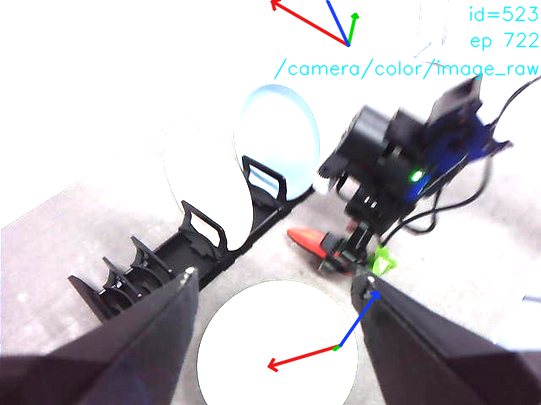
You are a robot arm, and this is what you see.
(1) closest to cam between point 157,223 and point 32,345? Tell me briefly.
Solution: Point 32,345, I think.
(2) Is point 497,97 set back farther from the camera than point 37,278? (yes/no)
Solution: No
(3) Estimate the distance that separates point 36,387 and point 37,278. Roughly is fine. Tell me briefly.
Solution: I'd say 28in.
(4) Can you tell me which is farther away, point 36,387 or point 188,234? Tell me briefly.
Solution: Looks like point 188,234.
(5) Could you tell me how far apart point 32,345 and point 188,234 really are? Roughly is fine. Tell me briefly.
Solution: ~11in
